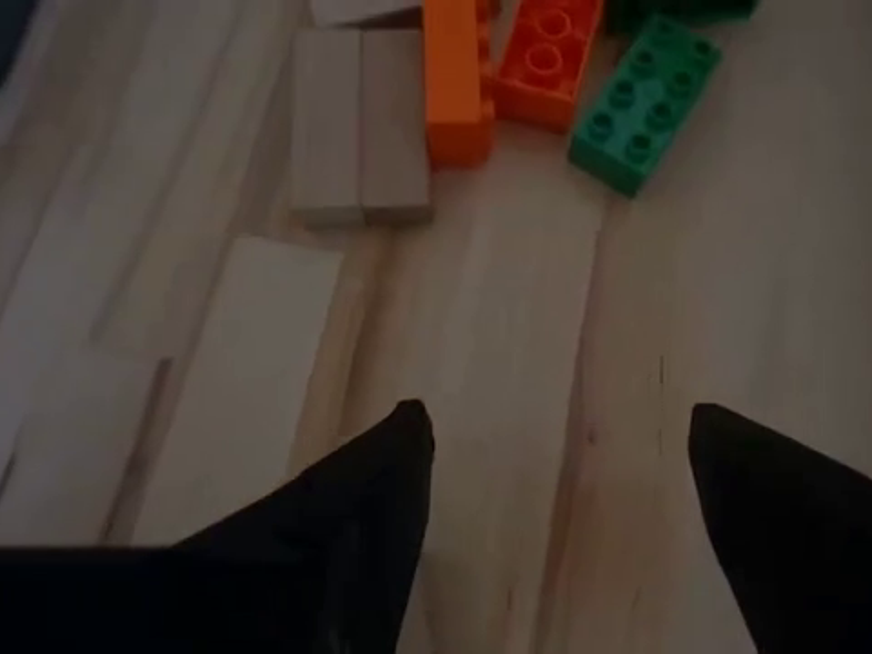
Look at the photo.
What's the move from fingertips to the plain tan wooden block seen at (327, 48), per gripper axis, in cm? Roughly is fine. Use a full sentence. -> In gripper coordinates, the offset from the fingertips to the plain tan wooden block seen at (327, 48) is 8 centimetres left, 8 centimetres up and 15 centimetres forward.
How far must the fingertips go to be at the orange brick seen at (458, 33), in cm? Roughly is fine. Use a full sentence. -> The distance from the fingertips to the orange brick seen at (458, 33) is 17 centimetres.
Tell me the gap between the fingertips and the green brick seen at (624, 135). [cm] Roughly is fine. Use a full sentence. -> The green brick seen at (624, 135) is located 15 centimetres from the end effector's fingertips.
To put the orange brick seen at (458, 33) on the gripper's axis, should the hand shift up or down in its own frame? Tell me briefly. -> It's up.
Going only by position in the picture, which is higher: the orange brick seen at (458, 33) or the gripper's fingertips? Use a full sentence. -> The orange brick seen at (458, 33) is higher in the picture.
